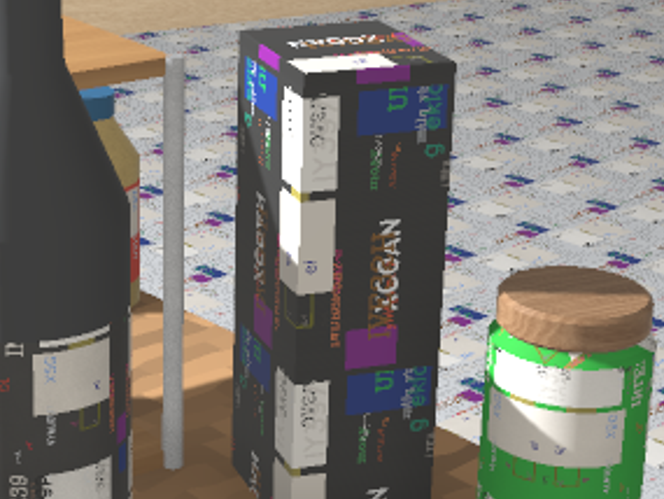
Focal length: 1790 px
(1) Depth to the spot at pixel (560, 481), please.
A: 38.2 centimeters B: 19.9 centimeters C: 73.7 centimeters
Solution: C
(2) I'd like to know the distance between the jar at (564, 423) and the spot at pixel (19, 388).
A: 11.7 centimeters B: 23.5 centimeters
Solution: B
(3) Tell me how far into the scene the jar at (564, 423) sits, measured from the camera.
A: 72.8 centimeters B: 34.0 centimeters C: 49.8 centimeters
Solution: A
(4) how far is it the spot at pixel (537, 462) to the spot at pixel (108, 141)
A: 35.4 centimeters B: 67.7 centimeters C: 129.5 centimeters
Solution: A
